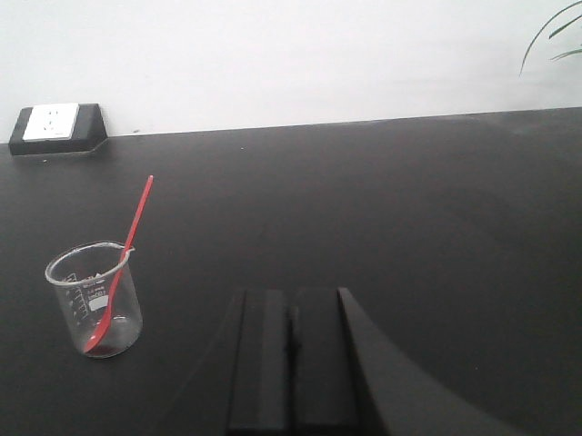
Could you figure out which of pixel (255, 322) and pixel (31, 116) is farther away? Answer in JSON. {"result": "pixel (31, 116)"}
Guess how far pixel (340, 273) is from the lens. Use centimetres. Answer in JSON. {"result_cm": 44}
How do pixel (167, 380) and pixel (352, 346) compare, which is closer to the camera? Answer in JSON. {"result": "pixel (352, 346)"}
closest to cam between pixel (136, 175) and pixel (154, 421)? Answer in JSON. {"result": "pixel (154, 421)"}
Distance of pixel (340, 273) relative to pixel (31, 116), in centimetres? Answer in JSON. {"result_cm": 73}
